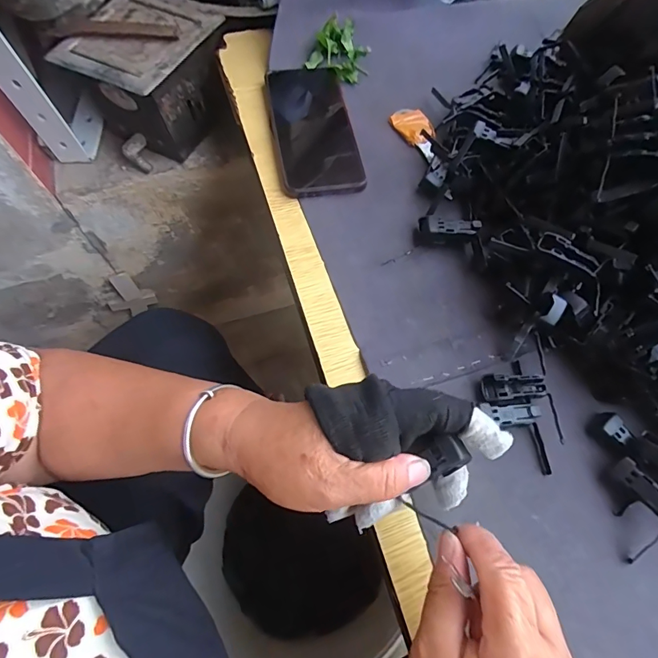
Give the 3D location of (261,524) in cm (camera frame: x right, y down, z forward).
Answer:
(-10.0, 29.6, 67.1)

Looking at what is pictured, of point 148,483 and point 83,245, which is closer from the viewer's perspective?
point 148,483

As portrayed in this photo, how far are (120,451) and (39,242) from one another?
1.343 ft

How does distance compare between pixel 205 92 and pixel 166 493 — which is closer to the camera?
pixel 166 493

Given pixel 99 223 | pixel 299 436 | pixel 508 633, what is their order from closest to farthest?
pixel 508 633 < pixel 299 436 < pixel 99 223

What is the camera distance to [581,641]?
260 mm

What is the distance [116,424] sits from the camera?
28.8 cm

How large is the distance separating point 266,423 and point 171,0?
19.96 inches

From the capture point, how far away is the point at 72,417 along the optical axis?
0.972 feet

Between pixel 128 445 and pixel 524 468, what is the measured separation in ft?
0.894

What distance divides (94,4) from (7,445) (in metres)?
0.462

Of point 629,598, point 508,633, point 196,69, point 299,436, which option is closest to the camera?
point 508,633

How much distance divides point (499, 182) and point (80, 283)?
1.959ft

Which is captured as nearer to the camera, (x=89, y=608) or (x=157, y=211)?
(x=89, y=608)

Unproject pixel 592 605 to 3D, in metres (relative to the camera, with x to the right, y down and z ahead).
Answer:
(0.168, 0.175, 0.269)

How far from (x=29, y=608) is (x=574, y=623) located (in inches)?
11.92

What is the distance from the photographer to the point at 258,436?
0.240 m

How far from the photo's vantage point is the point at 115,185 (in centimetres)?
54.1

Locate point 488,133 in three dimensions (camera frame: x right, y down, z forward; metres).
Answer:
(0.147, -0.180, 0.392)

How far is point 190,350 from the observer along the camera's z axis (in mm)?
429

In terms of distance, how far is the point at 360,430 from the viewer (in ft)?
0.730

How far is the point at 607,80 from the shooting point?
34.8 cm

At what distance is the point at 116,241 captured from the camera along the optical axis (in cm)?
61.8
